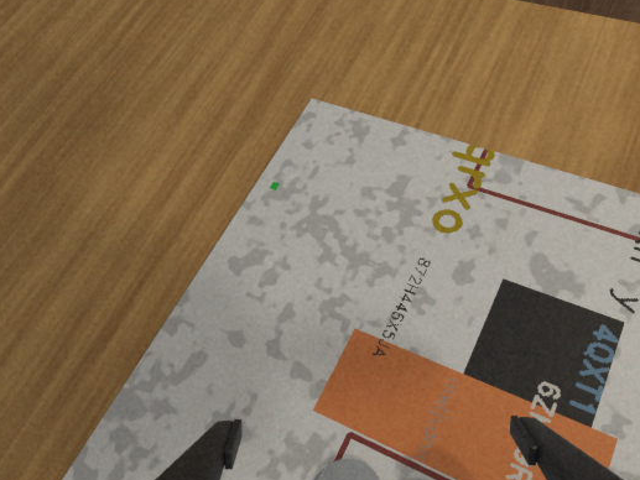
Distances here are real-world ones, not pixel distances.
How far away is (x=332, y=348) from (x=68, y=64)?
19.6 cm

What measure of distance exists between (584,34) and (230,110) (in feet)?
0.498

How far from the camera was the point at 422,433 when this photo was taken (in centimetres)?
17.7

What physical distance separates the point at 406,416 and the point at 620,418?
6.2cm

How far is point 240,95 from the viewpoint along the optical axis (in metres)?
0.262

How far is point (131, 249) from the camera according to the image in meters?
0.231

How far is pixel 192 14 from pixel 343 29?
77 mm

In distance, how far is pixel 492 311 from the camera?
19.2 cm

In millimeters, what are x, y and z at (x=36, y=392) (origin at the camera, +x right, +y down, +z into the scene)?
(-97, 52, 207)

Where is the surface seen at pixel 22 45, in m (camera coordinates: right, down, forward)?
(-0.146, -0.096, 0.304)

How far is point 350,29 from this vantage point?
272 mm

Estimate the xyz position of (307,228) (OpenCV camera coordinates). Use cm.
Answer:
(-0.4, -0.4, 22.1)

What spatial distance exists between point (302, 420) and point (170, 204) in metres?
0.103

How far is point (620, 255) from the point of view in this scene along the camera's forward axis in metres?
0.195

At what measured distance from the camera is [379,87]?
0.826ft

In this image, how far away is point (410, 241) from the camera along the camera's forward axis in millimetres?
210

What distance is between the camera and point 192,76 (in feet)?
0.897
